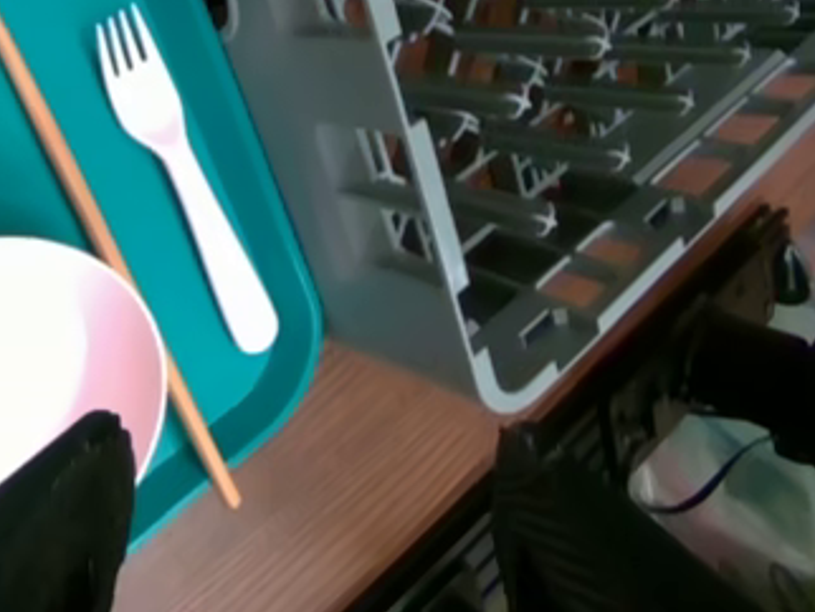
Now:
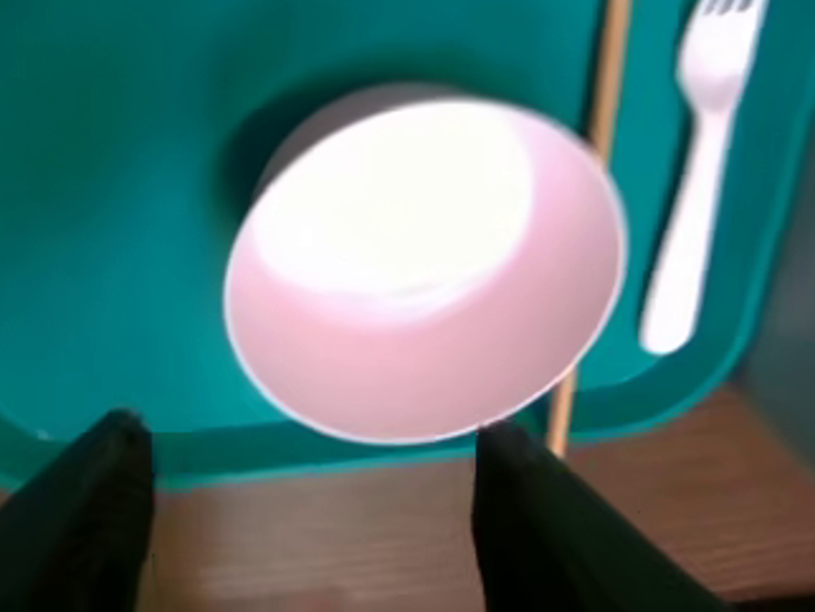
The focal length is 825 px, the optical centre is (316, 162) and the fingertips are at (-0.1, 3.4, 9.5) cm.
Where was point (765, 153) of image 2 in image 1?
[234, 152]
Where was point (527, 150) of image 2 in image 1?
[24, 260]
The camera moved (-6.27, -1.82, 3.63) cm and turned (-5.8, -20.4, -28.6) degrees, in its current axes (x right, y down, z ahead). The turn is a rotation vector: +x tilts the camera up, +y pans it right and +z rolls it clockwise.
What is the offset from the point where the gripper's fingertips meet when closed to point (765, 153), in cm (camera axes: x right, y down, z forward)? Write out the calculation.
Match in image 1: (234, 152)
Lens distortion: small
Corrected for the turn = (234, 152) rotated by (5.8, 20.4, 28.6) degrees = (558, 104)
Shift in x = 558 - 765 = -207 px
Pixels from centre = 558 - 316 = 242 px
Depth = (focal length × move right - pixels from centre × move ahead) / shift = (825 × (-6.27) - 242 × 3.63) / (-207) = (-5172.75 - 878.46) / (-207) = -6051.21 / (-207) = 29.2 cm
Right of the camera = (x - centre x) × depth / focal length = (765 - 316) × 29.2 / 825 = 15.9 cm
Down from the camera = (y - centre y) × depth / focal length = (153 - 162) × 29.2 / 825 = -0.3 cm
From the fingertips = (right, down, depth) - fingertips = (15.9, -0.3, 29.2) - (-0.1, 3.4, 9.5) = (16.0, -3.7, 19.7) cm
Is that point where the fingertips would close? no
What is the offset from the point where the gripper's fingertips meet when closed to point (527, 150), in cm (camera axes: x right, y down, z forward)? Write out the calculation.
Match in image 1: (24, 260)
Lens distortion: small
Corrected for the turn = (24, 260) rotated by (5.8, 20.4, 28.6) degrees = (328, 103)
Shift in x = 328 - 527 = -199 px
Pixels from centre = 328 - 316 = 12 px
Depth = (focal length × move right - pixels from centre × move ahead) / shift = (825 × (-6.27) - 12 × 3.63) / (-199) = (-5172.75 - 43.56) / (-199) = -5216.31 / (-199) = 26.2 cm
Right of the camera = (x - centre x) × depth / focal length = (527 - 316) × 26.2 / 825 = 6.7 cm
Down from the camera = (y - centre y) × depth / focal length = (150 - 162) × 26.2 / 825 = -0.4 cm
From the fingertips = (right, down, depth) - fingertips = (6.7, -0.4, 26.2) - (-0.1, 3.4, 9.5) = (6.8, -3.8, 16.7) cm
Is that point where the fingertips would close? no
